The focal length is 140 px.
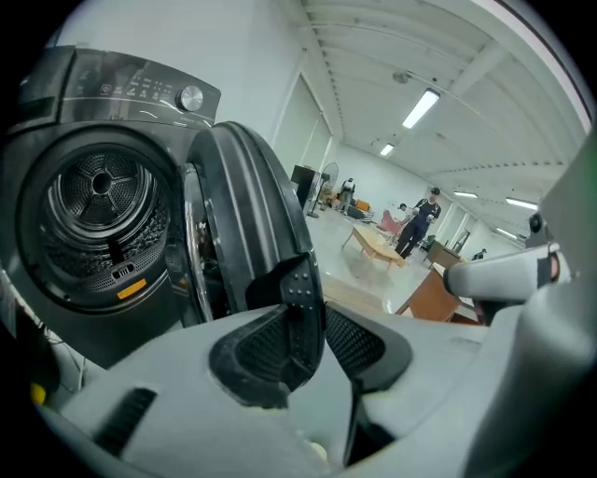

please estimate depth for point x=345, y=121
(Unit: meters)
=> Approx. 3.49 metres.
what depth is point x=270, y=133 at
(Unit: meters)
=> Approx. 1.58 metres.
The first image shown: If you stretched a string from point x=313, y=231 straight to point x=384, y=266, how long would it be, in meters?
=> Approx. 1.53 metres.
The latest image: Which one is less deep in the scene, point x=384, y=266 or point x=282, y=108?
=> Point x=282, y=108.
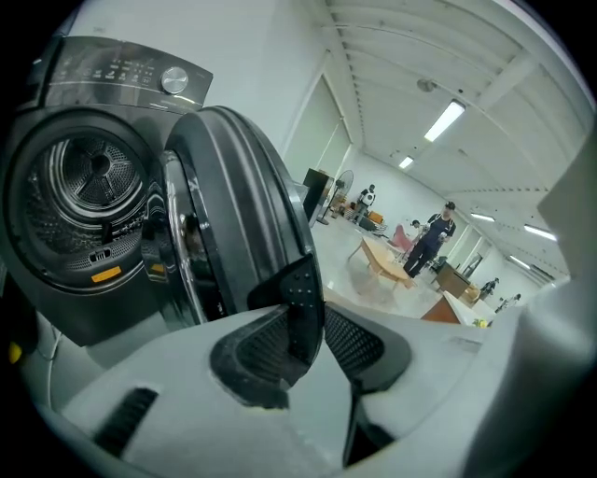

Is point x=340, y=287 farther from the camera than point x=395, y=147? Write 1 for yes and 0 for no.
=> 0
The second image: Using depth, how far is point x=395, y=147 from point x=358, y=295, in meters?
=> Approx. 4.39 metres.
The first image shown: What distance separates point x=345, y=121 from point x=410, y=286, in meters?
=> Approx. 4.64 metres.
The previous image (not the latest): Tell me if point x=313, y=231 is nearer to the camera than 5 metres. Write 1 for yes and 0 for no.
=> 1
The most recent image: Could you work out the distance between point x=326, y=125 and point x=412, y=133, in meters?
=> Approx. 1.97 metres.
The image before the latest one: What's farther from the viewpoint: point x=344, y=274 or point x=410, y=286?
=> Point x=410, y=286.
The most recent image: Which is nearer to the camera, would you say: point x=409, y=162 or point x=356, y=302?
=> Point x=356, y=302.
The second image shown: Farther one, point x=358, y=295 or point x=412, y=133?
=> Point x=412, y=133.
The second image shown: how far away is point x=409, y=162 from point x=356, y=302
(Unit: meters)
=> Approx. 4.07 metres.
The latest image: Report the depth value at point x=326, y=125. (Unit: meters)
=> Approx. 2.48 metres.
